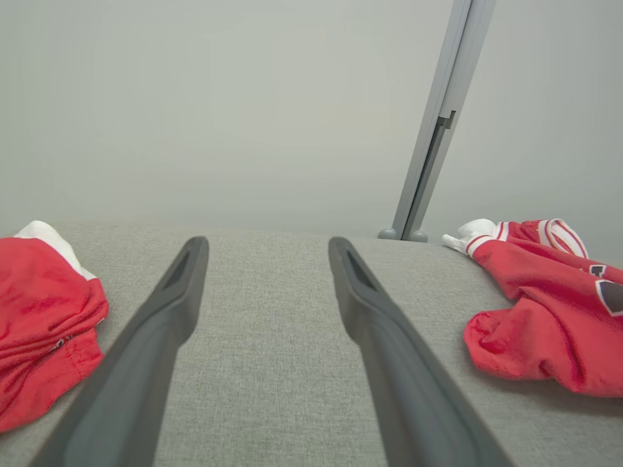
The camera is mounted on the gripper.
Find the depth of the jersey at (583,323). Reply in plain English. Depth: 242 mm.
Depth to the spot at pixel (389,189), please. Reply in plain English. It's roughly 693 mm from the lens.
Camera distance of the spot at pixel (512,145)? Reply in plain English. I'd say 664 mm.
